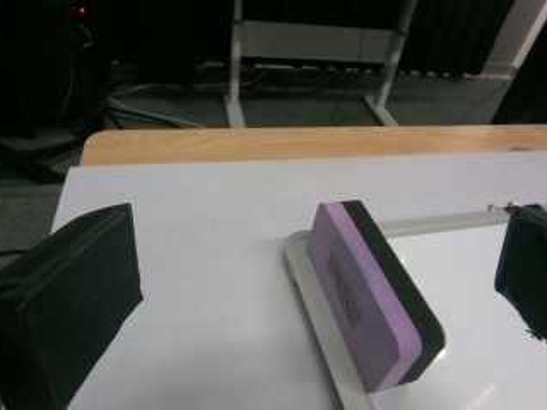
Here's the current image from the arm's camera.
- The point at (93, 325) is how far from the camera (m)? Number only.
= 0.072
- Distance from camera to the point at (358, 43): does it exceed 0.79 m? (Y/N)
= Y.
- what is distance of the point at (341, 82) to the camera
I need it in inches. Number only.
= 84.2
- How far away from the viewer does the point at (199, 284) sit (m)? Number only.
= 0.251
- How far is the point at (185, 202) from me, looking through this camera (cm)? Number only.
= 31.1
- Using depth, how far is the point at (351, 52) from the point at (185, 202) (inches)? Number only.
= 66.4
